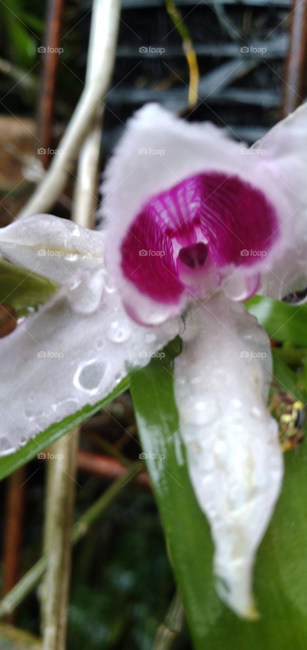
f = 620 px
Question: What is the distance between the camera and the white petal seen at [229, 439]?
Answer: 7.6 cm

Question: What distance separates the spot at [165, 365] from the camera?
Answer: 8.6 cm

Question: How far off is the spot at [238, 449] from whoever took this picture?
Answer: 7.5 cm

